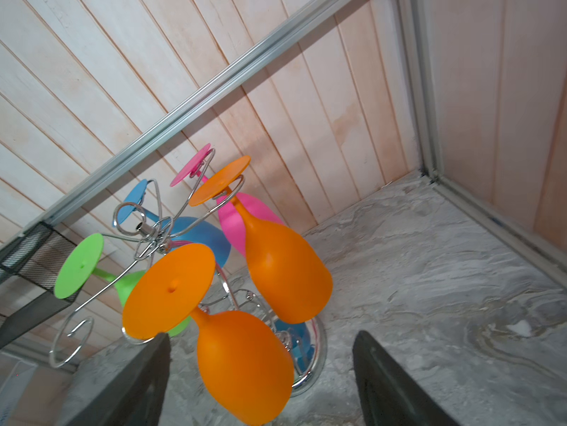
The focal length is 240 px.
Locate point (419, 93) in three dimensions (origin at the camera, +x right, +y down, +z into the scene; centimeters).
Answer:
(25.4, -21.2, 47.3)

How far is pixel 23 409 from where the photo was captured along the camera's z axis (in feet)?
1.973

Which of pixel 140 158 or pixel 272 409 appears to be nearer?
pixel 272 409

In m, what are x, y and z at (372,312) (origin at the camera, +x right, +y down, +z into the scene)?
(0.149, 0.158, 0.424)

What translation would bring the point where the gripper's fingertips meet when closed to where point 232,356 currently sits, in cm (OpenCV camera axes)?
(-3.2, 6.2, 10.1)

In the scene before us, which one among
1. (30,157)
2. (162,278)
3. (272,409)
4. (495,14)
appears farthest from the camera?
(30,157)

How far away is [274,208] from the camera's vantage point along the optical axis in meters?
0.586

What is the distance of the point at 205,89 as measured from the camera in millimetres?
378

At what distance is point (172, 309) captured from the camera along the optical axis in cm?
15.7

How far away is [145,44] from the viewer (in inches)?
14.37

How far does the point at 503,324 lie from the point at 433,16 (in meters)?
0.423

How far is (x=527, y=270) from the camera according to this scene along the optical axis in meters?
0.369

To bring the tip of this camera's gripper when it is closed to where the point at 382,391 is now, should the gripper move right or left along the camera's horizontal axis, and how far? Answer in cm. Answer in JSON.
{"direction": "right", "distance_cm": 4.0}

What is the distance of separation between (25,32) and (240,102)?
341 millimetres

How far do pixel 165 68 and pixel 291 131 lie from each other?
0.831 ft

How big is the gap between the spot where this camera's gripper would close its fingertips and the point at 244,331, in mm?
126

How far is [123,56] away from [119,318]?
670 mm

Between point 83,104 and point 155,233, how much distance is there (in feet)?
1.069

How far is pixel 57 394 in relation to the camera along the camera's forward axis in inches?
26.73

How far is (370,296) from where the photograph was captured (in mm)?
440

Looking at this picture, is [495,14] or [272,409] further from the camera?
[495,14]

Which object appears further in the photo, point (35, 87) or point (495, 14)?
point (35, 87)

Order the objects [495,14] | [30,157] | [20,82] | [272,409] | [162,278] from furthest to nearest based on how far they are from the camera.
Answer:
[30,157], [20,82], [495,14], [272,409], [162,278]

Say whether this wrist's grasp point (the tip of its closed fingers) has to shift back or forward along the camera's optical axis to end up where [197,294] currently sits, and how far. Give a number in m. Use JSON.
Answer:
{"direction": "forward", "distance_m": 0.064}

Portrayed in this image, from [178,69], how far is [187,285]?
37.9cm

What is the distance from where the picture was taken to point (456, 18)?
35.5 centimetres

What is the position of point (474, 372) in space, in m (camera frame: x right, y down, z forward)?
(0.237, 0.186, 0.326)
